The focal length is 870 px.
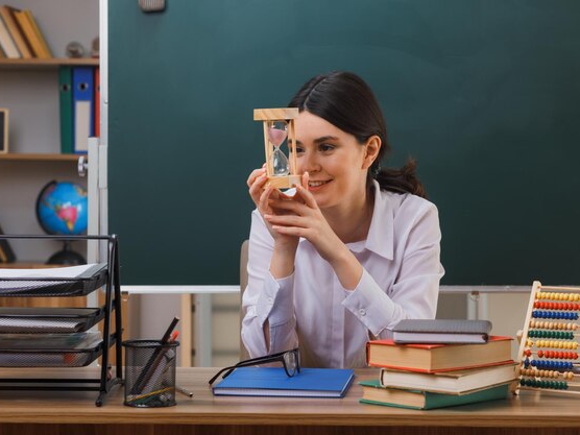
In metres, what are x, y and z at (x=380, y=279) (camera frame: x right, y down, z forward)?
(0.22, 0.15, 2.12)

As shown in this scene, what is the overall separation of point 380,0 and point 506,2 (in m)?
0.43

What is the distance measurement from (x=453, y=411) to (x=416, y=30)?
1.90 metres

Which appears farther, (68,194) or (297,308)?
(68,194)

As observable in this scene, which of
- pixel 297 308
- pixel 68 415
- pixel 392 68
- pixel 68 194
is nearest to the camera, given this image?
pixel 68 415

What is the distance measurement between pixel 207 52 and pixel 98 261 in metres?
0.82

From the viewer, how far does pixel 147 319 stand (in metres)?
4.63

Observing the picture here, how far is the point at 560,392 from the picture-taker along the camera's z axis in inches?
57.8

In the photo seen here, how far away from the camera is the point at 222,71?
297 centimetres

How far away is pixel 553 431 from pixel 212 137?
5.93ft

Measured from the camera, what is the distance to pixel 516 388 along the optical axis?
147 centimetres

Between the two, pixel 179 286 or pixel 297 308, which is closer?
pixel 297 308

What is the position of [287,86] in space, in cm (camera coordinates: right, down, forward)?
(-1, -45, 296)

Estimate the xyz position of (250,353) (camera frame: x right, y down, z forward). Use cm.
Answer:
(-9, 32, 202)

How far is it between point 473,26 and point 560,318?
1.60m

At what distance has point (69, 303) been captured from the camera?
398 centimetres

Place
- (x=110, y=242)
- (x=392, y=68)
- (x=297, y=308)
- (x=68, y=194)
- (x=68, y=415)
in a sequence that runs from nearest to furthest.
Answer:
1. (x=68, y=415)
2. (x=110, y=242)
3. (x=297, y=308)
4. (x=392, y=68)
5. (x=68, y=194)

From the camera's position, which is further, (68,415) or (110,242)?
(110,242)

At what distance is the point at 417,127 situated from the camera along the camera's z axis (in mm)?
2962

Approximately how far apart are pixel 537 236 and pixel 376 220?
1.06 metres

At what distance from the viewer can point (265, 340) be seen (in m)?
1.97

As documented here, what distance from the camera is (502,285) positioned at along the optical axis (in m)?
2.96

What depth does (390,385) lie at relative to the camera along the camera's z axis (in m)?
1.35
